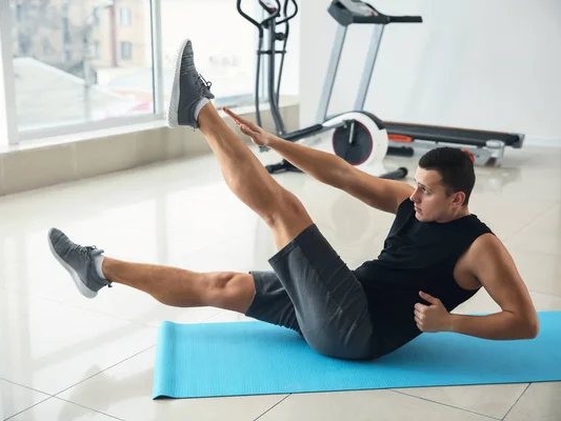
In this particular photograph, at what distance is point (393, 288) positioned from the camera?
2.34 m

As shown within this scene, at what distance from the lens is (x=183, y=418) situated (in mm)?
2138

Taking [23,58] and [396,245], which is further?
[23,58]

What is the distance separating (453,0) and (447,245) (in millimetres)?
5479

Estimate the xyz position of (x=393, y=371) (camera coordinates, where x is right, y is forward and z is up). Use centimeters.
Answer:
(35, 243, -50)

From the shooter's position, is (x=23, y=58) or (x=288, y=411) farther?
(x=23, y=58)

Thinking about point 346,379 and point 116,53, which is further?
point 116,53

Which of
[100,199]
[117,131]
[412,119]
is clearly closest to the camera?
[100,199]

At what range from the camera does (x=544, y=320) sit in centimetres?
287

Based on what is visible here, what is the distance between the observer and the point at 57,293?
3.19m

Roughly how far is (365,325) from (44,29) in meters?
4.35

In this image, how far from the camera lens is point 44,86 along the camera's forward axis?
5905mm

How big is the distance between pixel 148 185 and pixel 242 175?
3.13 metres

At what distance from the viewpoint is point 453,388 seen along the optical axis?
2.33 metres

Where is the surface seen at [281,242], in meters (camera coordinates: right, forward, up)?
(0.00, 2.30, -0.09)

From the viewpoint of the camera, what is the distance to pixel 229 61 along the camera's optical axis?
808 centimetres

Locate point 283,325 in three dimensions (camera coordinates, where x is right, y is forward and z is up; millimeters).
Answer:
(10, 2539, -375)

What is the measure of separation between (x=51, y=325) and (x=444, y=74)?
17.8 ft

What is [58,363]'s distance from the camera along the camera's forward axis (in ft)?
8.25

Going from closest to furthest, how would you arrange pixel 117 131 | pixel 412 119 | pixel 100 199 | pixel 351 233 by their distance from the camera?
pixel 351 233 < pixel 100 199 < pixel 117 131 < pixel 412 119

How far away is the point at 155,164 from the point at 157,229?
2.05 metres

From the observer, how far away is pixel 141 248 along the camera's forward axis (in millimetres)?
3847

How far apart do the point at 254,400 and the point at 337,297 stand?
38cm
